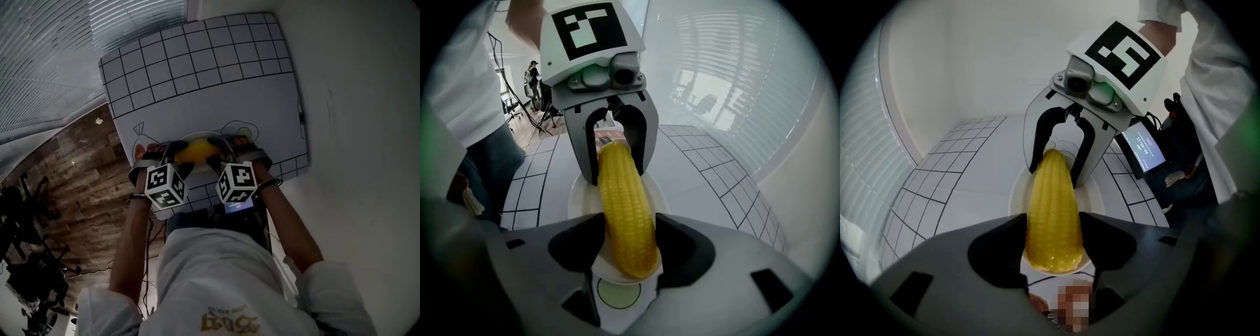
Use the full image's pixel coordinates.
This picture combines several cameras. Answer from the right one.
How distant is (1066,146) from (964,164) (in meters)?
0.237

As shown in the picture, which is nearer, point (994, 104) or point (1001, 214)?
point (1001, 214)

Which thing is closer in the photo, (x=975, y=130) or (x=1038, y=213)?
(x=1038, y=213)

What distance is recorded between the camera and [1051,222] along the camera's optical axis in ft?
0.245

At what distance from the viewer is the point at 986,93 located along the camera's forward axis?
30.3 cm

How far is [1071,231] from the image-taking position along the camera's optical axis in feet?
0.233

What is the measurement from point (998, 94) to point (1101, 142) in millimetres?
431

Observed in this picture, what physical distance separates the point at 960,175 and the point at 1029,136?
16.6cm

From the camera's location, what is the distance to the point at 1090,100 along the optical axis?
0.276 ft

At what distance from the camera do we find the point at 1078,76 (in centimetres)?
6.3

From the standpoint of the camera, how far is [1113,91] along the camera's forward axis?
72 mm

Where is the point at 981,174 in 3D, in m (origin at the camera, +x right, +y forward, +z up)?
(-0.128, 0.162, -0.014)

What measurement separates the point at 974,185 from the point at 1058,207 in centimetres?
15.1

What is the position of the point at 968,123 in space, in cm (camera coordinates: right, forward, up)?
(-35.2, 32.9, 18.3)

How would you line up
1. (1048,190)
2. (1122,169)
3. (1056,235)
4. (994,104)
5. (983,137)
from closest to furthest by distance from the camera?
1. (1056,235)
2. (1048,190)
3. (1122,169)
4. (983,137)
5. (994,104)

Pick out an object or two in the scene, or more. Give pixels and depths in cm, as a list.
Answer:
- white plate (1016,198): 12.8 cm

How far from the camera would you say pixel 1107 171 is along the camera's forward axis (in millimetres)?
187

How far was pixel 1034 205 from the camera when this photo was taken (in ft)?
0.307
